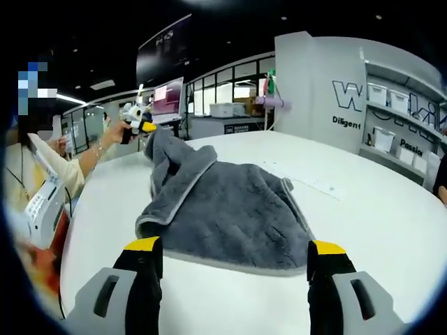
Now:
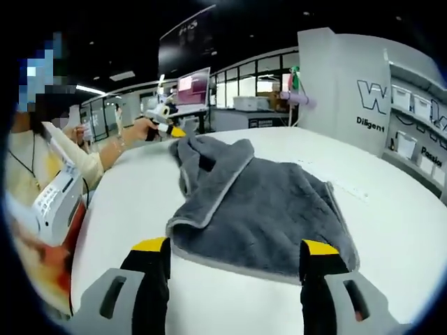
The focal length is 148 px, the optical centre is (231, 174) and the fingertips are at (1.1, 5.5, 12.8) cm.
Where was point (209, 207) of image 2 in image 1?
[172, 206]
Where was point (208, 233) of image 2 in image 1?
[171, 229]
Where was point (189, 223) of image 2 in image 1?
[155, 221]
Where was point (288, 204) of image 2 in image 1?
[245, 201]
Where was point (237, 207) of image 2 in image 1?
[198, 205]
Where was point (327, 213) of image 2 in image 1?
[281, 206]
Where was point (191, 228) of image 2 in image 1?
[157, 225]
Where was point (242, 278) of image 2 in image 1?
[199, 267]
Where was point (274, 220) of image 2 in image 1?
[230, 216]
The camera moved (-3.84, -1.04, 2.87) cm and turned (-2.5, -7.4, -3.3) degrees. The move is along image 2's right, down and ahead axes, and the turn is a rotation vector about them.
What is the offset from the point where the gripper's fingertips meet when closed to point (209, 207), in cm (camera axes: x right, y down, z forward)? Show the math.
Match in image 1: (172, 206)
Lens distortion: too large to triangulate
Depth ≈ 21.9 cm
Right of the camera ≈ -3.4 cm
Down from the camera ≈ 5.1 cm
Offset = (right, down, depth) − fingertips = (-3.4, 5.1, 21.9) − (1.1, 5.5, 12.8) = (-4.5, -0.4, 9.1) cm
Would the fingertips close on that exact spot? no
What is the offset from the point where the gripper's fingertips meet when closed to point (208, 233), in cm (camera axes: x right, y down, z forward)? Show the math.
Match in image 1: (171, 229)
Lens distortion: too large to triangulate
Depth ≈ 18.8 cm
Right of the camera ≈ -3.1 cm
Down from the camera ≈ 8.0 cm
Offset = (right, down, depth) − fingertips = (-3.1, 8.0, 18.8) − (1.1, 5.5, 12.8) = (-4.2, 2.5, 6.0) cm
Would the fingertips close on that exact spot? no
